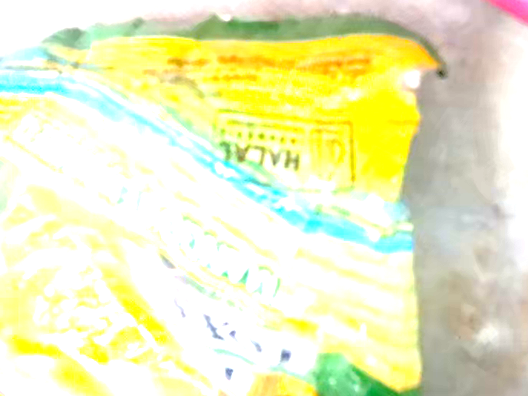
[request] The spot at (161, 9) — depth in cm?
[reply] 10.9 cm
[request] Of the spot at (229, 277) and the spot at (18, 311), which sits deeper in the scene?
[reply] the spot at (18, 311)
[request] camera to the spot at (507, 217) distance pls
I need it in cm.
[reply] 7.5 cm
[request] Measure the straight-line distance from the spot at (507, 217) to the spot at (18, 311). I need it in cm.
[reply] 8.7 cm
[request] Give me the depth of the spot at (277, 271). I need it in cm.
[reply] 7.5 cm
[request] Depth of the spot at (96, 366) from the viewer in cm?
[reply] 9.6 cm
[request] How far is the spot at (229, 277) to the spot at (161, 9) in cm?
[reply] 5.8 cm
